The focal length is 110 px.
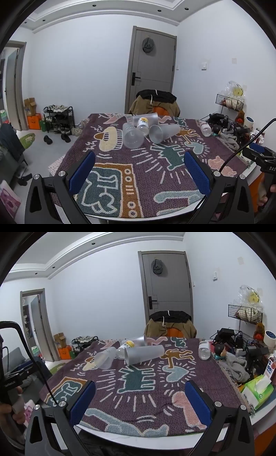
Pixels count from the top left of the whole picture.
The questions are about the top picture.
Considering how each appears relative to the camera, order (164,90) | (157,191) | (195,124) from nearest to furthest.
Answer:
1. (157,191)
2. (195,124)
3. (164,90)

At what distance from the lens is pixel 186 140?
0.530 meters

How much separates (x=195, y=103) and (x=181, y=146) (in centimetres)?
110.2

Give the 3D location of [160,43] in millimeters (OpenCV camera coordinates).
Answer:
(421, -1455, 1616)

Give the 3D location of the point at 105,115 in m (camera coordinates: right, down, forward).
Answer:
(-0.218, -0.028, 0.673)

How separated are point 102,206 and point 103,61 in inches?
76.48

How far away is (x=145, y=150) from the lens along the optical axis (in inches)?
16.84

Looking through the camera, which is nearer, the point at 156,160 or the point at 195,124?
the point at 156,160

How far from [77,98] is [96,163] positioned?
1.813 metres

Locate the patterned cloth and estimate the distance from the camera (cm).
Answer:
[155,172], 31.8 cm

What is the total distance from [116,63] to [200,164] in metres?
1.929

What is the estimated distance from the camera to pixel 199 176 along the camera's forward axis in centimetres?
7.0

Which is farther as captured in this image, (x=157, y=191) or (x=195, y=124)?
(x=195, y=124)

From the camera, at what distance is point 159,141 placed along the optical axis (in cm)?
46.7

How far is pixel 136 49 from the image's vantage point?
159.8 cm

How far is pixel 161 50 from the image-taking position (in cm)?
167.9

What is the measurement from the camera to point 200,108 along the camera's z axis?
1233mm

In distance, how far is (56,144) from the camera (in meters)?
1.356
